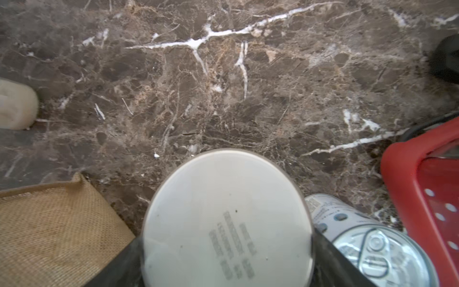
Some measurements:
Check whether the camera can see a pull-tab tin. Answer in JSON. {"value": true}
